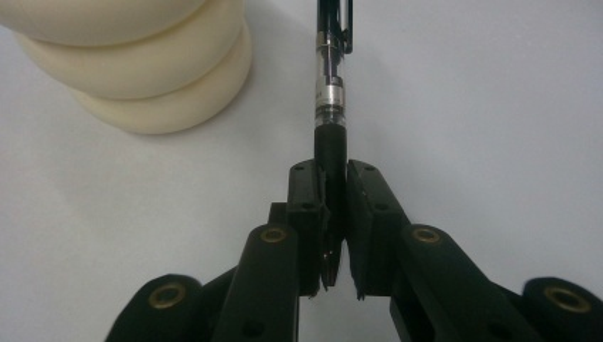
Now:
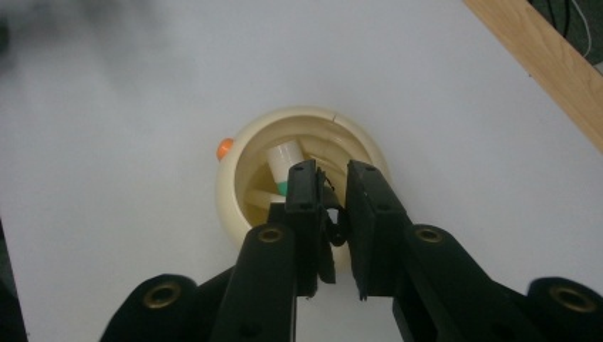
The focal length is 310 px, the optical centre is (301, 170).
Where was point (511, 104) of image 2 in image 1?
out of view
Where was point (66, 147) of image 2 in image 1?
out of view
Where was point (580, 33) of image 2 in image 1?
out of view
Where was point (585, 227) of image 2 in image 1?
[516, 0]
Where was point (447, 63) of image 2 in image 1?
out of view
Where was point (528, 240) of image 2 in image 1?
[461, 27]
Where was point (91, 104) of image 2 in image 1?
out of view
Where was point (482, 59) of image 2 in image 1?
out of view
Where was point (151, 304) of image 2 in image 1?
on the gripper
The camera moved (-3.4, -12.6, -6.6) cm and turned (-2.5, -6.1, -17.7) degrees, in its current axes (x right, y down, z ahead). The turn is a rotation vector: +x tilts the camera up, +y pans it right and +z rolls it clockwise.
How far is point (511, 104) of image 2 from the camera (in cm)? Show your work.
Match in image 1: out of view, so can't triangulate
Depth ≈ 30.6 cm
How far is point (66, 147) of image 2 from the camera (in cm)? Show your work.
Match in image 1: out of view, so can't triangulate
Depth ≈ 27.3 cm
